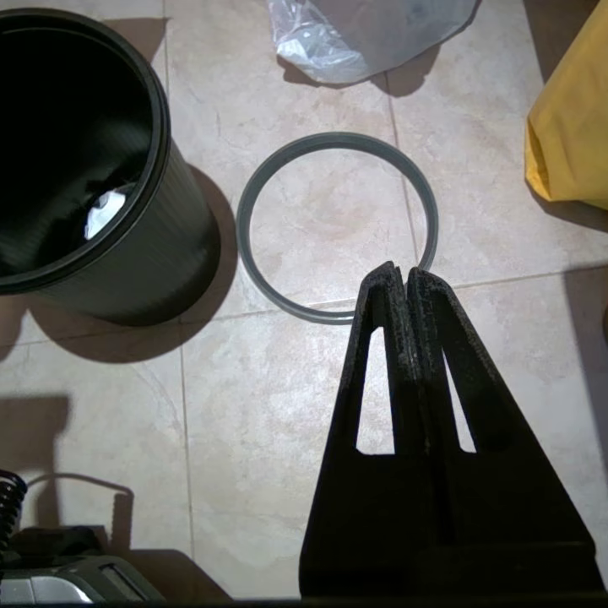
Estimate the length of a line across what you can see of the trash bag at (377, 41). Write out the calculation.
Physical size ≈ 22.6 cm
Endpoints: (274, 41), (440, 41)
Size in the image = 440 − 274 = 166 px
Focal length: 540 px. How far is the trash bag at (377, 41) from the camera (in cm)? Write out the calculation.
Distance = focal length × physical size / size in the image = 540 × 22.6 / 166 = 73.5 cm
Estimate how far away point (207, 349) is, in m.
0.664
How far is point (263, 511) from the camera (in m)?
0.616
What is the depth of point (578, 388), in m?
0.653
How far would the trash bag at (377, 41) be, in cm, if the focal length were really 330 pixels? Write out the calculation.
Distance = focal length × physical size / size in the image = 330 × 22.6 / 166 = 44.9 cm
